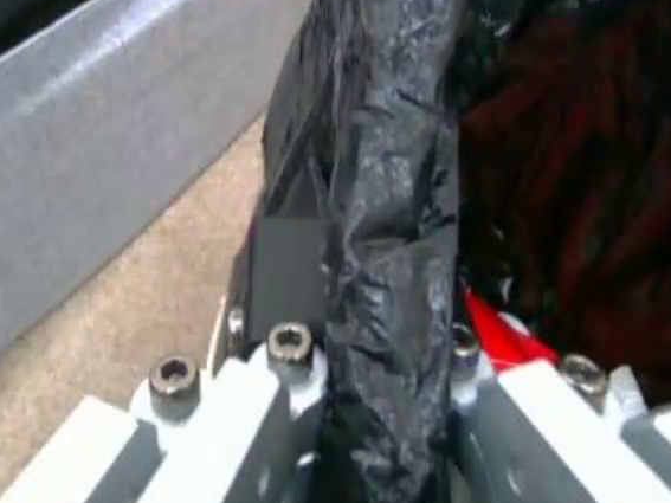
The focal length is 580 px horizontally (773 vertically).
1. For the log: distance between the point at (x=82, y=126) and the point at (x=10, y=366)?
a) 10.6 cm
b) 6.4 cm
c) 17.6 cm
c
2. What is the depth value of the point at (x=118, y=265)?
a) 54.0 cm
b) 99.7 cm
a
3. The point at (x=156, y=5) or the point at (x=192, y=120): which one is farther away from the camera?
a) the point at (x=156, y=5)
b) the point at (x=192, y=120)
b
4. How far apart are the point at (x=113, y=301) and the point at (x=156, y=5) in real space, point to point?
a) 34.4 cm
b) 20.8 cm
b
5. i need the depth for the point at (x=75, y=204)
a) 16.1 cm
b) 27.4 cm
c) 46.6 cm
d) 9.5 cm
c
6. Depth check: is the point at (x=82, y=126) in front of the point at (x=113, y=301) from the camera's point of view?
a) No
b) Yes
b
